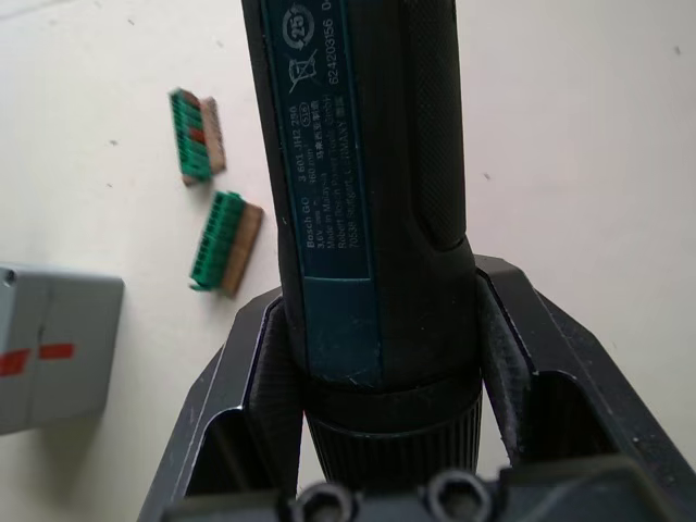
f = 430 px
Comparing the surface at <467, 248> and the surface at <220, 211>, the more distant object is the surface at <220, 211>.
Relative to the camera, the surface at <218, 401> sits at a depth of 6.2 centimetres.
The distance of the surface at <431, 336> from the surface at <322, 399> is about 2.3 centimetres.
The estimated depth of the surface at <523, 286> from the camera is 7.3 centimetres.
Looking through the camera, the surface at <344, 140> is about 6.1 centimetres away.
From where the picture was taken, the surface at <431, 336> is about 7.0 centimetres away.
